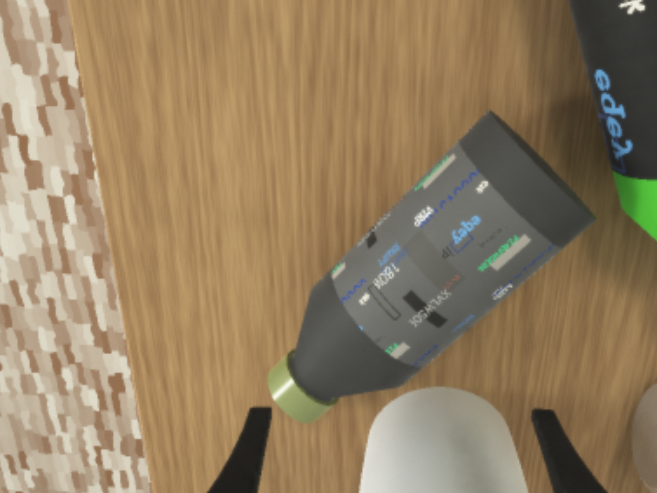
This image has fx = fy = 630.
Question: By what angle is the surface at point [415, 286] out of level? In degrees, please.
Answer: 17°.

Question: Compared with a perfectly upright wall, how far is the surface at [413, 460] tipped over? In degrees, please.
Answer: 1°.

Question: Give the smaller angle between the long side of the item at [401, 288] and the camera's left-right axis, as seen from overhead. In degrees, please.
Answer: 49°.

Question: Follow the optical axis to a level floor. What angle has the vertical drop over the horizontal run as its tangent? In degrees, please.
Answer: 66°.

